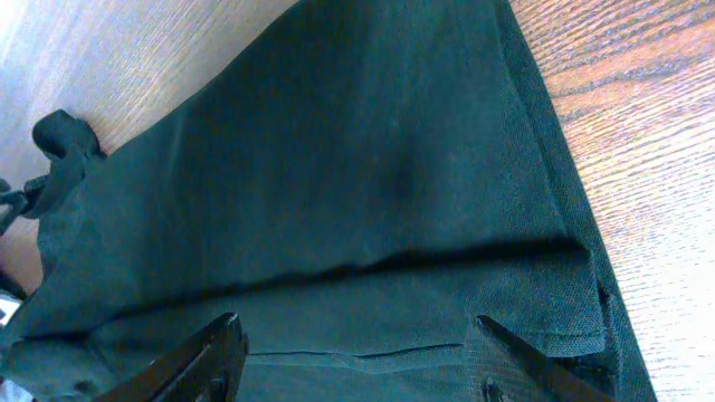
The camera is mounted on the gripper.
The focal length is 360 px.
Swiping the hem at (559, 257) toward the gripper: right or left, from the camera's view?
Answer:
Left
If only the right half of the picture were blacked out, would the hem at (559, 257) be mostly blacked out too?
Answer:
Yes
